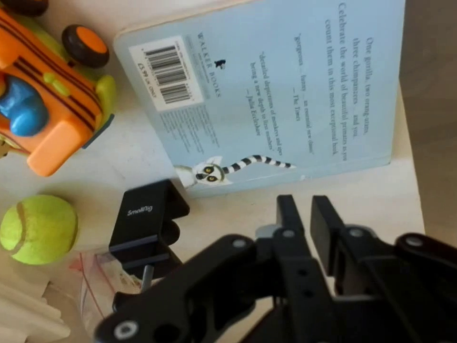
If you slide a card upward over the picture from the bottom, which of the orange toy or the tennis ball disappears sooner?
the tennis ball

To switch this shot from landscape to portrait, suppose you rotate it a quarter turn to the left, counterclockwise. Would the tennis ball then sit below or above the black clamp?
below

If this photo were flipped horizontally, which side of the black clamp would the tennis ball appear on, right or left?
right

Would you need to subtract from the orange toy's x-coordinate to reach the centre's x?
no

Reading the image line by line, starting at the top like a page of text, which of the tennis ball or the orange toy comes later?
the tennis ball

